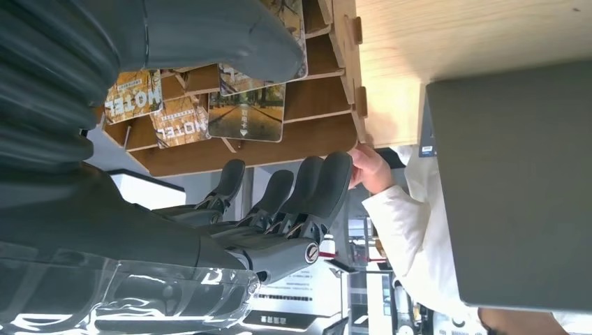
Tell me the distance from the viewpoint to the spot at pixel <344, 63>. No need to be exact.
Answer:
16 centimetres
Camera distance of the spot at pixel <327, 70>? No need to be exact.
Answer:
17 centimetres
Please determine whether the spot at pixel <287, 103> is closer to the camera than the spot at pixel <341, 75>.
Answer:
no
